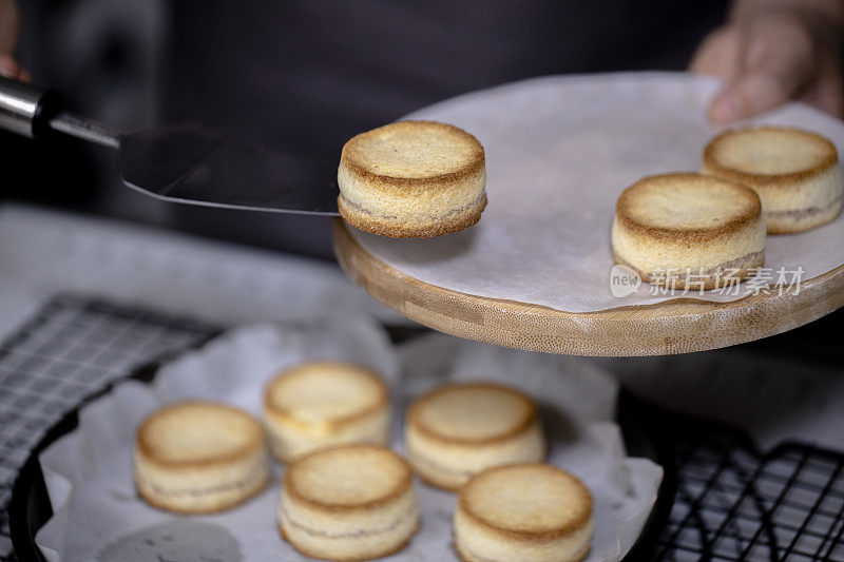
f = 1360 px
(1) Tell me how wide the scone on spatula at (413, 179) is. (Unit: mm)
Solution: Roughly 59 mm
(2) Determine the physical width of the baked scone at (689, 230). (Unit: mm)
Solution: Roughly 60 mm
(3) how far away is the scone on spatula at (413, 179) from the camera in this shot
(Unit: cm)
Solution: Roughly 53 cm
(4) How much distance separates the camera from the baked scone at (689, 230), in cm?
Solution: Roughly 53 cm
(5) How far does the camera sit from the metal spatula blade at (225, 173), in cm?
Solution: Roughly 57 cm
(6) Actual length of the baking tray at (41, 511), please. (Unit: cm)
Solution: Roughly 29 cm
